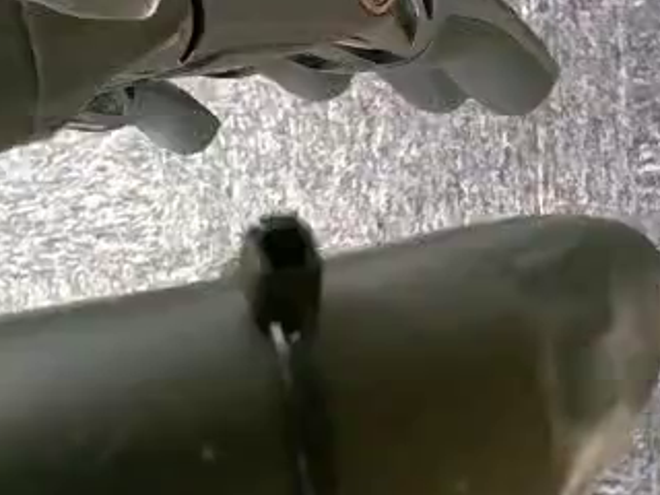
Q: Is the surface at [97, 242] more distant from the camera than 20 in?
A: yes
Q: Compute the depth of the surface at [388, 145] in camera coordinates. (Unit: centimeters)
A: 81.1 cm
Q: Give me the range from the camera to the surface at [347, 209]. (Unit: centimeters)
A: 83.2 cm
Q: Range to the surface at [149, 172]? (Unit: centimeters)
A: 98.5 cm
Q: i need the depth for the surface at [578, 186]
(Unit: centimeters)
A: 70.4 cm
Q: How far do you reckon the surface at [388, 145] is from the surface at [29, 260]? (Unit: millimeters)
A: 520 mm
